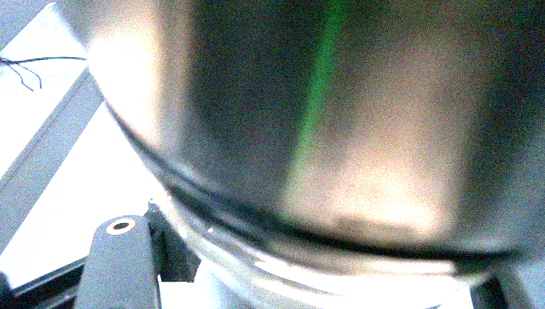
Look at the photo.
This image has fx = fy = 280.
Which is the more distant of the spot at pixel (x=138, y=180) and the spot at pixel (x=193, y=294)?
spot at pixel (x=138, y=180)
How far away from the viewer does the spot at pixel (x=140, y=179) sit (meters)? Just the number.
0.21
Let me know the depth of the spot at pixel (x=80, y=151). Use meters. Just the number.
0.22
